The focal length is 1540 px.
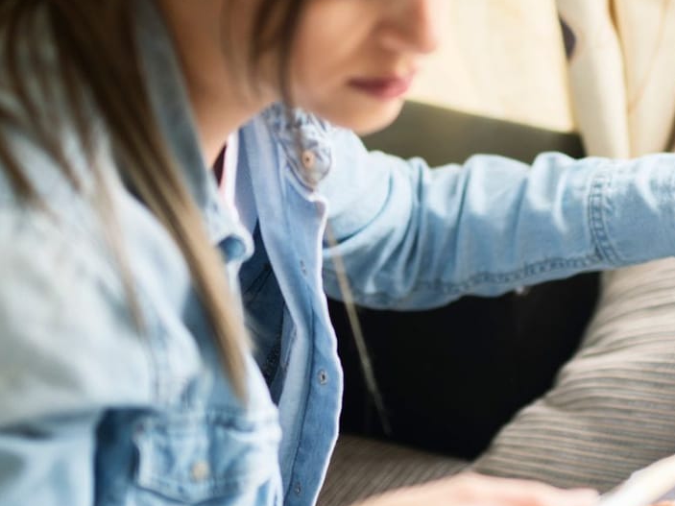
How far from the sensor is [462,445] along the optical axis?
1.55 metres

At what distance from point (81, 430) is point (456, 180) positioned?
505 millimetres

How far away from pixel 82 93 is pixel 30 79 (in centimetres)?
3

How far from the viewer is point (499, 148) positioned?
154 cm

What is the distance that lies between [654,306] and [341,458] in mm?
368

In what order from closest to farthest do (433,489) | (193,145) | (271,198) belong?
(433,489) < (193,145) < (271,198)

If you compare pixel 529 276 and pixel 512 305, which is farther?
pixel 512 305

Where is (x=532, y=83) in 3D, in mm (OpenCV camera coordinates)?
(207, -181, 1618)

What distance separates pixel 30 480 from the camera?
2.59 feet

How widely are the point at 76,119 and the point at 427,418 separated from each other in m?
0.78

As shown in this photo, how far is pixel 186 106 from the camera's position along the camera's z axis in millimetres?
886

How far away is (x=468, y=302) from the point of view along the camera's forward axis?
145cm

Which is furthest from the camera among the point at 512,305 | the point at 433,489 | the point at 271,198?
the point at 512,305

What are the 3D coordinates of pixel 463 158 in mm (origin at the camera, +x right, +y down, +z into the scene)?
(127, -95, 1550)

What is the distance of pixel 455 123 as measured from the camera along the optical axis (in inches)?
62.7

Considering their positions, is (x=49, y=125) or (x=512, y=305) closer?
(x=49, y=125)

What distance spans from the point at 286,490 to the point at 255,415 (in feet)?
0.86

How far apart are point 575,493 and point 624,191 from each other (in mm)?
400

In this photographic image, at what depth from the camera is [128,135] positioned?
856 millimetres

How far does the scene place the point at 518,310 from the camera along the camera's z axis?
1452 millimetres

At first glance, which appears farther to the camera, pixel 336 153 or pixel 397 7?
pixel 336 153

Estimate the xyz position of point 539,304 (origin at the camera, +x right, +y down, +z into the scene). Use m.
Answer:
(0.20, 0.05, 1.49)

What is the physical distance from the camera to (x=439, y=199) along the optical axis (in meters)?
1.23
